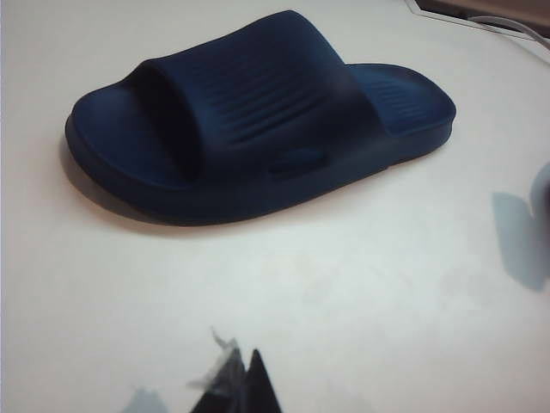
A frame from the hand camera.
The spot at pixel (296,310) lies at roughly 0.195 metres from the camera.
Measured point to point, the spot at pixel (342,255) and the spot at pixel (339,333) are 0.047 metres apart.
The spot at pixel (214,22) lies at roughly 0.371 metres from the camera.
Going straight from the spot at pixel (241,250) to the spot at pixel (103,268) covers 0.068 metres.
In camera coordinates, the spot at pixel (103,268) has a depth of 0.188 metres.
Relative to the camera, the spot at pixel (342,255) is deeper than the spot at pixel (339,333) by 0.032 metres.
Looking through the camera, the spot at pixel (116,141) is about 0.207 metres away.
